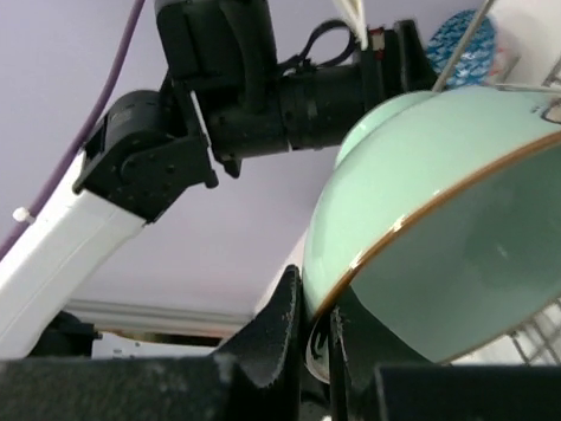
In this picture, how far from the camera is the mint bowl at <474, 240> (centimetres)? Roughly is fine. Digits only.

18

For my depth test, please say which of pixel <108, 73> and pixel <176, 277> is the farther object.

pixel <176, 277>

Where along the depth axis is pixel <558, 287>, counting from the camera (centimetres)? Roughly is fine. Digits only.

17

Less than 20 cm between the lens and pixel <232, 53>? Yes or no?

No

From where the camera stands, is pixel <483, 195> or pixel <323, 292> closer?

pixel <323, 292>

